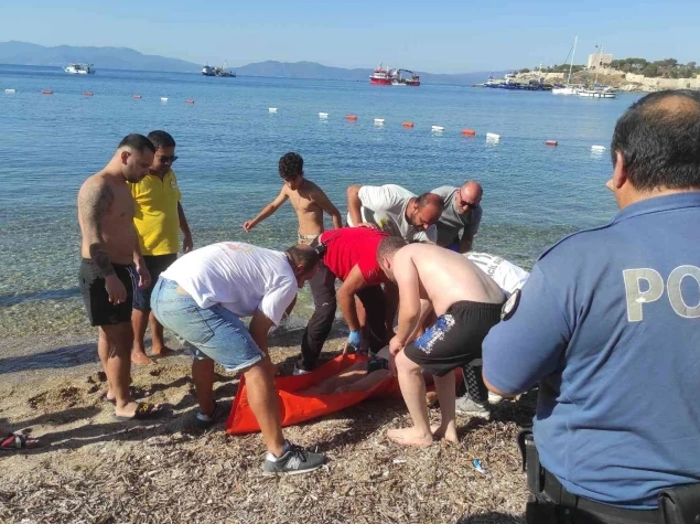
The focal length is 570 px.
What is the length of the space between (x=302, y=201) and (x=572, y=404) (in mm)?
4992

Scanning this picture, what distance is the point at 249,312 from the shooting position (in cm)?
362

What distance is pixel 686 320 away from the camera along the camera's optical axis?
1366 mm

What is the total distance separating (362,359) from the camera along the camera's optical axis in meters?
4.95

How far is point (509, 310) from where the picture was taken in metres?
1.59

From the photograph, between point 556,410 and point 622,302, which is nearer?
point 622,302

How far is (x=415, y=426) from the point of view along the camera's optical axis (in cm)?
386

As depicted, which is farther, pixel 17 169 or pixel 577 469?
pixel 17 169

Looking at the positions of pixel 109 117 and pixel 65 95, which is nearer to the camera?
pixel 109 117

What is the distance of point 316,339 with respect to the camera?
16.4 ft

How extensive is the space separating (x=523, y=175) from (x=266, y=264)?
18.6 m

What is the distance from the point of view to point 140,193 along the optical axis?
539 cm

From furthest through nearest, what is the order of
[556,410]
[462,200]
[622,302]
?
[462,200] → [556,410] → [622,302]

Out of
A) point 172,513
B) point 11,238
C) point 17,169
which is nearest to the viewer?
point 172,513

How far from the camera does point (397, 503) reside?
321cm

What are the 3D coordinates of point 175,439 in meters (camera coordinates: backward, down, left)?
(-3.92, 1.22, 1.20)

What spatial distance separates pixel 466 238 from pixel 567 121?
44.7 metres

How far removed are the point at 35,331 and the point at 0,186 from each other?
1050 centimetres

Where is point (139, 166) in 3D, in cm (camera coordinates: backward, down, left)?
(-422, -71, 156)

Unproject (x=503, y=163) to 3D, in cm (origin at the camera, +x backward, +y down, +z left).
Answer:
(-2342, -408, -638)

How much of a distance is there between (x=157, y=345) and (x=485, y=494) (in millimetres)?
3775

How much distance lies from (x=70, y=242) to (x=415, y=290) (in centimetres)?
880

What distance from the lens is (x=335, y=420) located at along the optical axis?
13.7 feet
